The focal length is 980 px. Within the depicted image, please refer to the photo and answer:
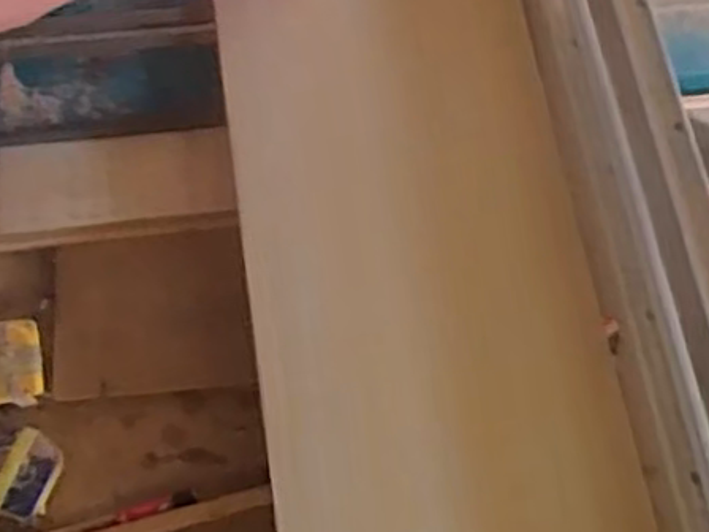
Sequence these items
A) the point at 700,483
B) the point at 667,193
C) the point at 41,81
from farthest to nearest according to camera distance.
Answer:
the point at 41,81 → the point at 667,193 → the point at 700,483

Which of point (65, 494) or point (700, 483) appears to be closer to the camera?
point (700, 483)

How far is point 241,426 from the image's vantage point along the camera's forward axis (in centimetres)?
63.7

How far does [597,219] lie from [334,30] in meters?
0.241

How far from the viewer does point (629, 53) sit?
2.117 feet

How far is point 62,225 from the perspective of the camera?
66.0cm

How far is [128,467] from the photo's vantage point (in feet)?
2.052

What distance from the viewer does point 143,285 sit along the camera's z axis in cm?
65.9

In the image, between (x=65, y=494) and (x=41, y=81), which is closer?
(x=65, y=494)

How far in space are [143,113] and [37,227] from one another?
0.110 metres

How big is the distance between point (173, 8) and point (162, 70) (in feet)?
0.163

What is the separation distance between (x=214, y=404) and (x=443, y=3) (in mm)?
331

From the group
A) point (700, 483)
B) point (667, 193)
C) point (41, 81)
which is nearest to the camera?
point (700, 483)

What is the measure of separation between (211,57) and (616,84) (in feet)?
0.924

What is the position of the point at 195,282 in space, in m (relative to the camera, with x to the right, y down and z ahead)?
(-0.107, 0.011, 0.659)

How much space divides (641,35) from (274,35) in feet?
0.837

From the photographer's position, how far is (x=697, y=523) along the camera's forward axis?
550 millimetres

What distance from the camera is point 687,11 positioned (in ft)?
2.408

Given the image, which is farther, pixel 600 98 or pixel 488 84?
pixel 488 84

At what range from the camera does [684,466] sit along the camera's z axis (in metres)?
0.562

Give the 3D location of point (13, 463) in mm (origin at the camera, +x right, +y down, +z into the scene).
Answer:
(-209, 121, 597)

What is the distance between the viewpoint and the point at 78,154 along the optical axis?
682mm

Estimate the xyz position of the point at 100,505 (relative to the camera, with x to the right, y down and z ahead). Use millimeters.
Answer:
(-159, 150, 611)
